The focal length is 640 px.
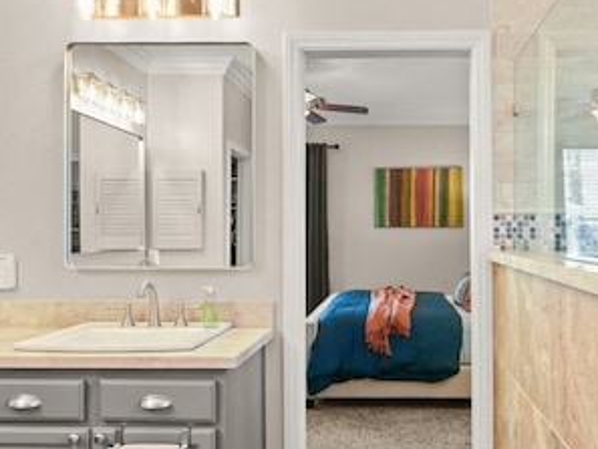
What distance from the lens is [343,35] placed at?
8.32 ft

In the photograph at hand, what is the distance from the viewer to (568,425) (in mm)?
1361

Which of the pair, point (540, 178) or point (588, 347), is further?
point (540, 178)

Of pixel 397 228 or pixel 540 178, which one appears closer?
pixel 540 178

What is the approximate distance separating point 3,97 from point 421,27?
168 cm

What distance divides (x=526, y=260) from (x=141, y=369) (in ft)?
3.95

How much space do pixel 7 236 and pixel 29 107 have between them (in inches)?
20.5

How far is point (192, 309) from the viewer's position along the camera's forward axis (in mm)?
2604

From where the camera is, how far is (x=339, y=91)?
19.4 ft

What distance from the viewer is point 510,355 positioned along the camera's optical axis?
213 centimetres

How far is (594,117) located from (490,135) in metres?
0.98

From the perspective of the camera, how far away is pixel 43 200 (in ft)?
8.91

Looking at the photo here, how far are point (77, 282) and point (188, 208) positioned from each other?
533 millimetres

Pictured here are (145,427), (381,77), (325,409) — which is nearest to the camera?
(145,427)

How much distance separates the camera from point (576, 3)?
166 cm

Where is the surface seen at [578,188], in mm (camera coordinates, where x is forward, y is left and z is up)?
(1651, -760, 98)

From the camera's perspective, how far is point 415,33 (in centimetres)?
250

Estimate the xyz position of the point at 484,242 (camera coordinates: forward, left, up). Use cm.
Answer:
(246, -74, -7)

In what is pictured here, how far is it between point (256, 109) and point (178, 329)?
904 mm

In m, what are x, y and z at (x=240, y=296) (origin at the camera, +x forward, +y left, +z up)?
(2.59, 0.22, -0.29)

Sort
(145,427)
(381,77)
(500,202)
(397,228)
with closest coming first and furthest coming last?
(145,427), (500,202), (381,77), (397,228)

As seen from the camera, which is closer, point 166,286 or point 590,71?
point 590,71

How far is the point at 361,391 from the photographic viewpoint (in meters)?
4.40
